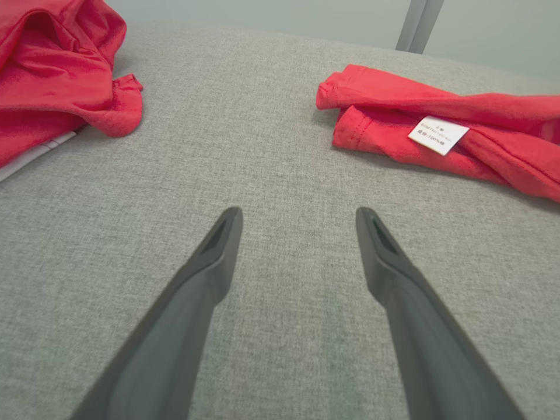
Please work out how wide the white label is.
Approx. 25 mm
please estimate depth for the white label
Approx. 177 mm
